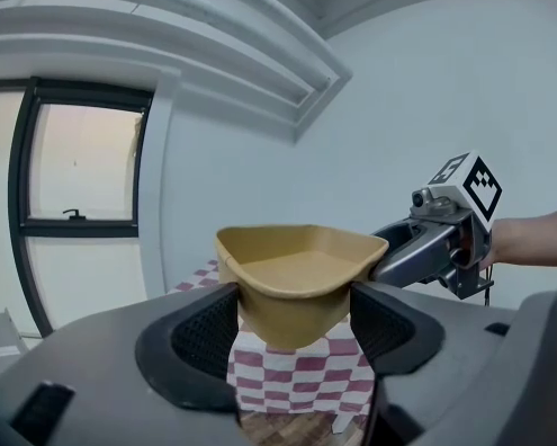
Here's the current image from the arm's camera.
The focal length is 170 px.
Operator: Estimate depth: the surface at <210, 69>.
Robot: Roughly 80.5 cm.
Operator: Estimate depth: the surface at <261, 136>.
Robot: Roughly 113.4 cm.
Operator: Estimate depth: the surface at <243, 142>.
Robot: Roughly 106.2 cm.
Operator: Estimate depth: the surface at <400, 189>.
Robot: Roughly 74.2 cm.
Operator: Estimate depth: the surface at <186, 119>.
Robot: Roughly 81.3 cm.
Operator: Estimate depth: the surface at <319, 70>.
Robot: Roughly 90.6 cm.
